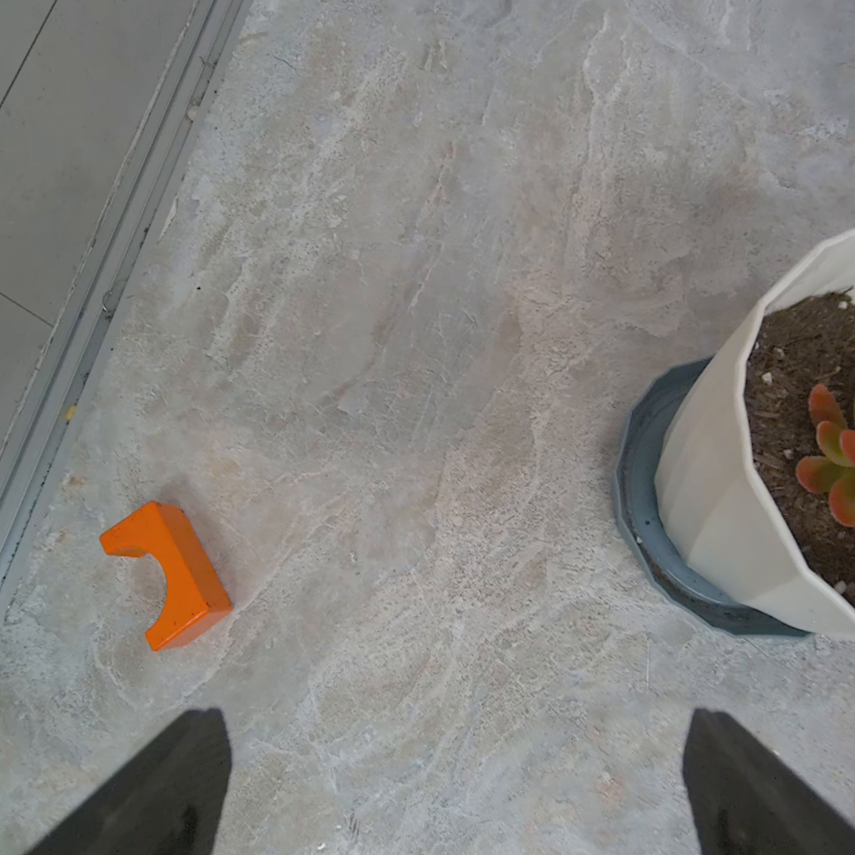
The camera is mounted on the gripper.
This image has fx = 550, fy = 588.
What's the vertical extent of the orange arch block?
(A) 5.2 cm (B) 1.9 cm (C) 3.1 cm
C

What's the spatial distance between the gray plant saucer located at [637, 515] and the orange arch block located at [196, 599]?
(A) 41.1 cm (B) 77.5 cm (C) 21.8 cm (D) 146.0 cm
C

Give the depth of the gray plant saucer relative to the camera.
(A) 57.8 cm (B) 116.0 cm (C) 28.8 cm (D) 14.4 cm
C

